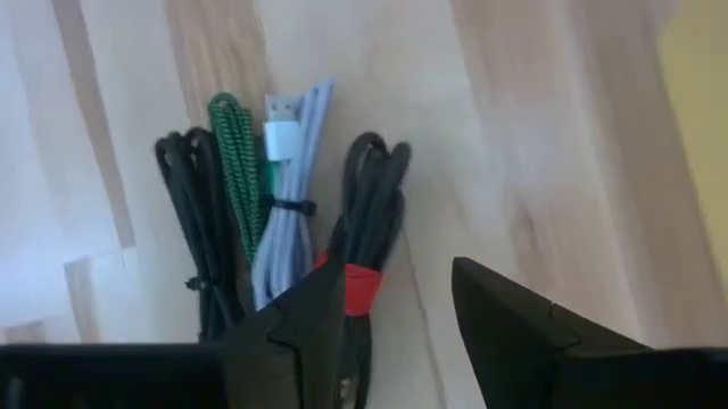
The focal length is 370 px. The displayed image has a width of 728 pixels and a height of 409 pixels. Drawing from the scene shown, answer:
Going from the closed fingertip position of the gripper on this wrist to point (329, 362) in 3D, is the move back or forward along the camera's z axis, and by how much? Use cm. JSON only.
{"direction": "back", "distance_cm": 2.6}

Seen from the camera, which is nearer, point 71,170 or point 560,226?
point 560,226

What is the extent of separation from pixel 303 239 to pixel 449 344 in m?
0.082

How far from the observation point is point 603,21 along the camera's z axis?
158 millimetres

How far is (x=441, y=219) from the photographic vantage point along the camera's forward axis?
168 mm

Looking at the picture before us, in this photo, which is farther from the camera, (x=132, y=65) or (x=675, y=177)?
(x=132, y=65)

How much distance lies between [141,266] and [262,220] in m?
0.077

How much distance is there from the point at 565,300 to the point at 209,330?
0.157 m

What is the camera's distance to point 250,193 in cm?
16.2

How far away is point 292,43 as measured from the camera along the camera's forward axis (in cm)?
17.6

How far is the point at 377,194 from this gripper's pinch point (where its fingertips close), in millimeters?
47

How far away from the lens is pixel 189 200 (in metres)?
0.164

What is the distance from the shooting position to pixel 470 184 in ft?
0.547

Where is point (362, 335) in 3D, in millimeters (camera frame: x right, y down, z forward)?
(-2, 55, 158)

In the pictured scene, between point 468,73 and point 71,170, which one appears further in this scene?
point 71,170

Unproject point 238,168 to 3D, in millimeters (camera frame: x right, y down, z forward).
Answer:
(-55, -17, 160)

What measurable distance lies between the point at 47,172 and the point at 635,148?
0.286m

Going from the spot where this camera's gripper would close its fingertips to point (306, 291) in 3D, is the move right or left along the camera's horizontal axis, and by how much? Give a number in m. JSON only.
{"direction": "left", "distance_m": 0.023}

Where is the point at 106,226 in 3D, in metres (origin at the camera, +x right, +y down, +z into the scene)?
(-0.134, 0.010, 0.190)

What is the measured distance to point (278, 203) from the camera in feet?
0.523

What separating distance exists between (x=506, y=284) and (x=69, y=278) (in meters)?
0.218

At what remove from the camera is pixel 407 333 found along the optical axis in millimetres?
171

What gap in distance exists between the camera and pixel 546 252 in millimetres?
163

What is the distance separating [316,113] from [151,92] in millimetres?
93

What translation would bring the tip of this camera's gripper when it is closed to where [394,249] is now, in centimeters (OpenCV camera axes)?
(0.2, 0.1, 6.2)
